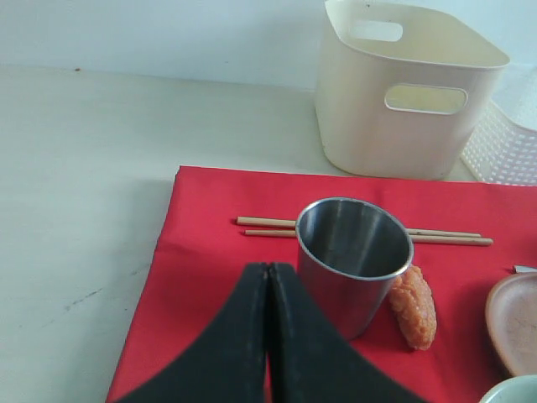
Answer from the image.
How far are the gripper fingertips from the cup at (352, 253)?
Around 21.1 cm
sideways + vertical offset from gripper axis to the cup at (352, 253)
Right by 6.4 cm, down by 9.1 cm
